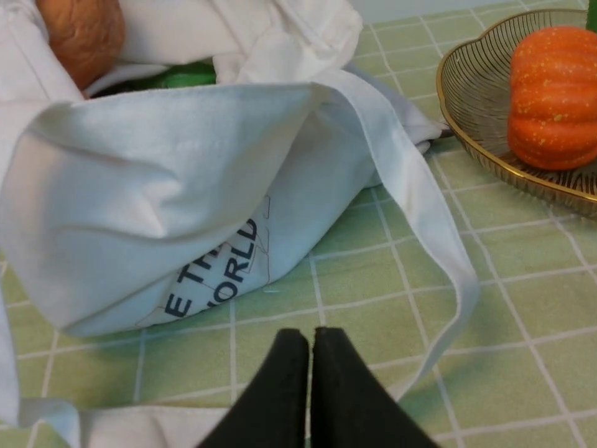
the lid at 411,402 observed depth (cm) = Lid not found
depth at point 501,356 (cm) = 26.2
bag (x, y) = 145,199
